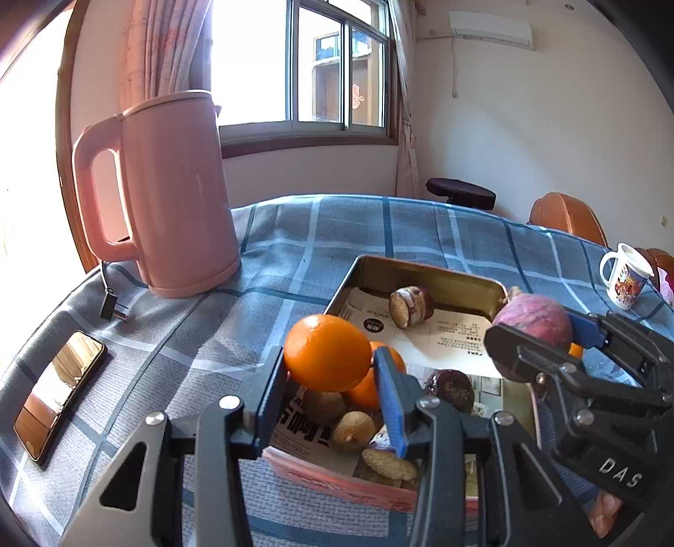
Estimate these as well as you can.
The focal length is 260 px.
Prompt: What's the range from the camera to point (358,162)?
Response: 67.1 inches.

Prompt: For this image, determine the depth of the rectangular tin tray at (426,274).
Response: 9.3 inches.

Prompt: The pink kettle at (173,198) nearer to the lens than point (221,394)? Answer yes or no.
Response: No.

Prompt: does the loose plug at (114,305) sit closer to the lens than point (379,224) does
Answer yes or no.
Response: Yes.

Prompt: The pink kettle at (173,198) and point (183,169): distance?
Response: 1.3 inches.

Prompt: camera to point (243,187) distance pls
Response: 42.0 inches.

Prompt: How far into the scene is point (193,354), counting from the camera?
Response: 7.6 inches.

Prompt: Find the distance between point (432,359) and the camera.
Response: 7.7 inches.

